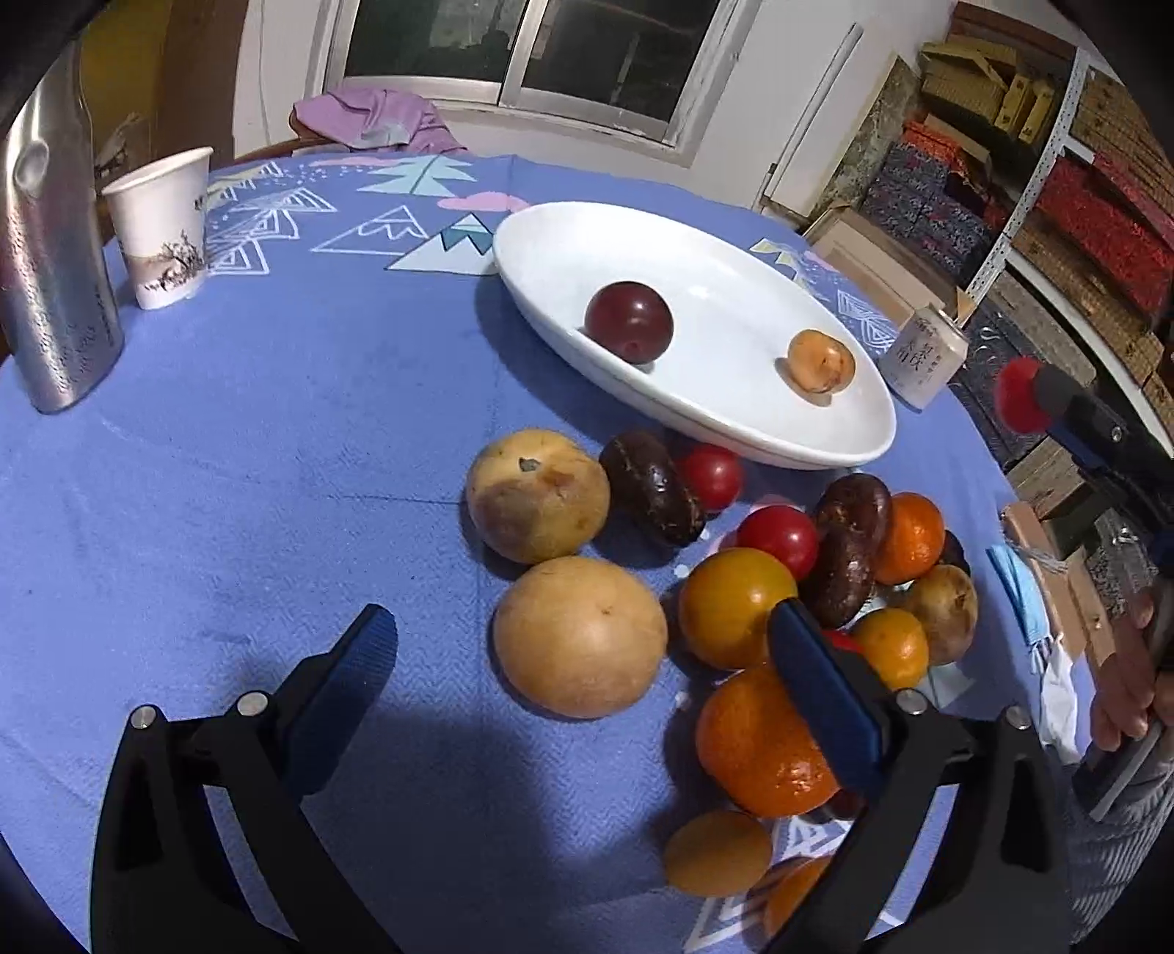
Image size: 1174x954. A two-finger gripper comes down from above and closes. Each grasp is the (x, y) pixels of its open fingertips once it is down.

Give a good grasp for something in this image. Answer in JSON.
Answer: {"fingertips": [[426, 492], [680, 623]]}

